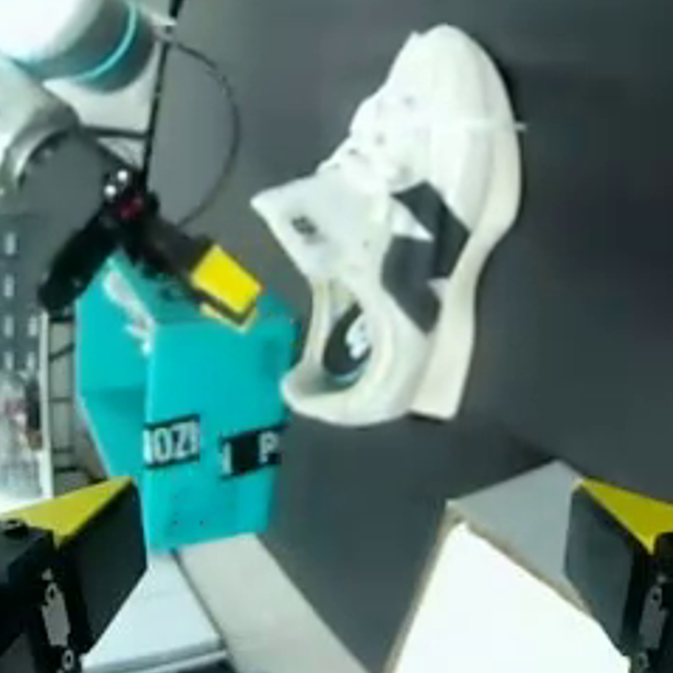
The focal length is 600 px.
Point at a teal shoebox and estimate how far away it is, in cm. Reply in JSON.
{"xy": [178, 390], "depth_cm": 55.2}
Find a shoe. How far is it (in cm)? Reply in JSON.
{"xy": [392, 229], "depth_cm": 37.8}
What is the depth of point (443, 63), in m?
0.38
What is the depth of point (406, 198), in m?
0.38
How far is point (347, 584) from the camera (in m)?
0.54
